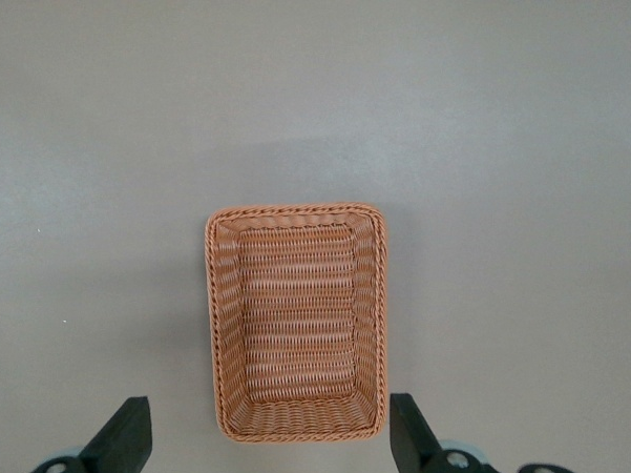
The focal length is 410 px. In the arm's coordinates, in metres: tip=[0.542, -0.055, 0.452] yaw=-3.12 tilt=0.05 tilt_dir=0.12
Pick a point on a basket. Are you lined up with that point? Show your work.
Basket: pixel (296, 272)
Going straight down, the gripper lands at: (302, 258)
Error right in the image ≈ -0.008 m
Error up in the image ≈ -0.022 m
Image right, in the arm's axes = (cos(yaw), sin(yaw)) = (cos(-3.12), sin(-3.12)) = (-1.000, -0.022)
Image up, in the arm's axes = (-sin(yaw), cos(yaw)) = (0.022, -1.000)
Move = error right * image right + error up * image up = -0.008 * (-1.000, -0.022) + (-0.022) * (0.022, -1.000) = (0.008, 0.022) m
New position = tip + move = (0.542, -0.055) + (0.008, 0.022) = (0.550, -0.033) m
Distance to move = sqrt(0.008^2 + 0.022^2) = 0.023 m
Lined up (within 0.02 m)? 0.023 >= 0.02, so no
